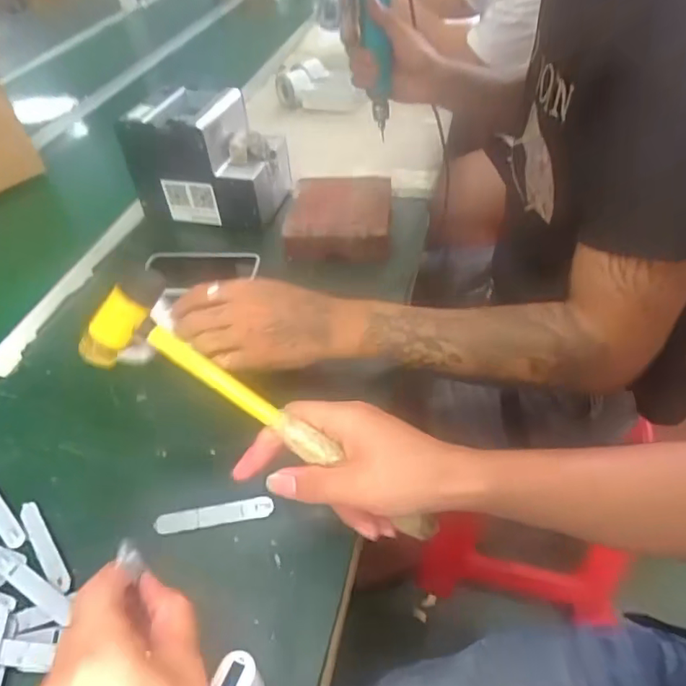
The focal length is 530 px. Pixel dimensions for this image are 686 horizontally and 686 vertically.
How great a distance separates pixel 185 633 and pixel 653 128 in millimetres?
494

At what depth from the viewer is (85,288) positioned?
2.112 ft

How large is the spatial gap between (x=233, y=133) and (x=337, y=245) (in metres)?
0.257

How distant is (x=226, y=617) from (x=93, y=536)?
0.133m

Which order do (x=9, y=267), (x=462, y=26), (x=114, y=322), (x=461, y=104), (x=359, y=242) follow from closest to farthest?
(x=114, y=322) < (x=359, y=242) < (x=461, y=104) < (x=9, y=267) < (x=462, y=26)

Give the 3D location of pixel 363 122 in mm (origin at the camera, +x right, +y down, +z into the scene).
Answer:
(40, -434, 1044)

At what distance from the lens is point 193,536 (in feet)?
1.392

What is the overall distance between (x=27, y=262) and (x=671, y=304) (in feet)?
3.453

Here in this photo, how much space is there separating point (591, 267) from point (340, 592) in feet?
1.068

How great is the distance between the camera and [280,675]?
35.3 centimetres

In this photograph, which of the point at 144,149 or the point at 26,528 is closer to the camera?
the point at 26,528

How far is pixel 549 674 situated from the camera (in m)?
0.427

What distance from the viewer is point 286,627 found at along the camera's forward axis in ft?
1.228

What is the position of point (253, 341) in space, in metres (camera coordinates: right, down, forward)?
(-0.080, -0.001, 0.470)

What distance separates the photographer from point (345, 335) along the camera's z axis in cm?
48.2

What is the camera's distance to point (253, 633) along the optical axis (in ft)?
1.219

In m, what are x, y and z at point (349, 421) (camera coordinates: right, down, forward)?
(0.004, 0.052, 0.350)

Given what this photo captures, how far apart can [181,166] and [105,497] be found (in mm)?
442

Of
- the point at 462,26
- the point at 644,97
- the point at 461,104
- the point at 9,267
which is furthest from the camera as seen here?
the point at 462,26

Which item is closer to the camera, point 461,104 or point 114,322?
point 114,322

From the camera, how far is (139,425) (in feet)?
1.670

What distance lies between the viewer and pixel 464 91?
742mm
